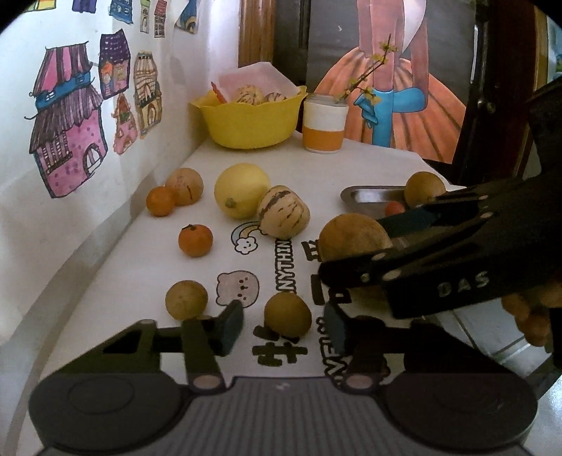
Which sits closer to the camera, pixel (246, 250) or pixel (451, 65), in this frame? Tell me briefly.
Pixel (246, 250), I think.
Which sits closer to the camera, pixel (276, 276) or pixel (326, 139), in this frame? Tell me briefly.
Pixel (276, 276), I think.
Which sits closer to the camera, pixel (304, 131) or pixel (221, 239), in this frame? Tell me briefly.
Pixel (221, 239), I think.
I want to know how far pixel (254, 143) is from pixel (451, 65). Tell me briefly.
Around 31.1 in.
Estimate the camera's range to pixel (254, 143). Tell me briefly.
About 16.8 in from the camera.
